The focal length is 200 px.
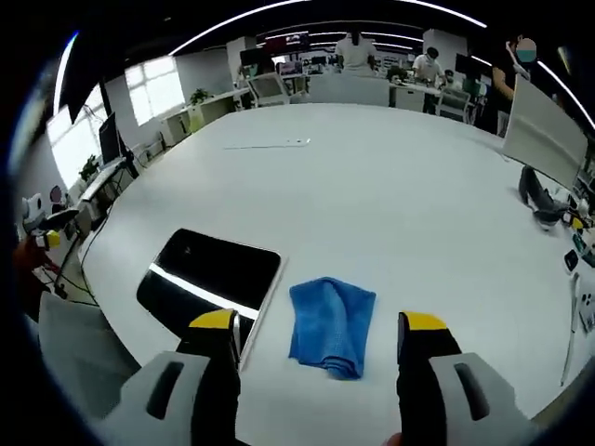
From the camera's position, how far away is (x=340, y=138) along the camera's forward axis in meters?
0.500

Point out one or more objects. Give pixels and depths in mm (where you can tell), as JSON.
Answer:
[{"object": "mirror", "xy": [209, 279]}, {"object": "chair", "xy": [70, 358]}, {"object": "blue cleaning cloth", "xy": [332, 324], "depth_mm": 165}, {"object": "white worktop", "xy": [391, 186], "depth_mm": 331}]

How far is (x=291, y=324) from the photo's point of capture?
185mm

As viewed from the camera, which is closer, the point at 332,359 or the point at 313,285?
the point at 332,359

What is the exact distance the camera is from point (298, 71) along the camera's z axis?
220.9 centimetres

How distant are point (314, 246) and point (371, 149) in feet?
1.070

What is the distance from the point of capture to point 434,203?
289 millimetres

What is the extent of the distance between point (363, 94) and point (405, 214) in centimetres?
105.9

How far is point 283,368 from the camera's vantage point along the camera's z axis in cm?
15.2

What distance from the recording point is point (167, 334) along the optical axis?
0.565ft

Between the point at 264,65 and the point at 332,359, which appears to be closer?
the point at 332,359

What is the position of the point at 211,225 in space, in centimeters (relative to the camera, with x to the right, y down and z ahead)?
(-16.4, -0.2, 30.4)

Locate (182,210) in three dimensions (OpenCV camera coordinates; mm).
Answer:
(-263, -34, 348)

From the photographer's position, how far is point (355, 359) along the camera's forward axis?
13.3 centimetres

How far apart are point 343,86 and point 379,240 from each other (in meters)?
1.140

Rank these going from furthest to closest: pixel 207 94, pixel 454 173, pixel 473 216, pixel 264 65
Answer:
pixel 207 94, pixel 264 65, pixel 454 173, pixel 473 216

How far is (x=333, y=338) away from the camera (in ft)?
0.486

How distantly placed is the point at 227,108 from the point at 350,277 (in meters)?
4.461
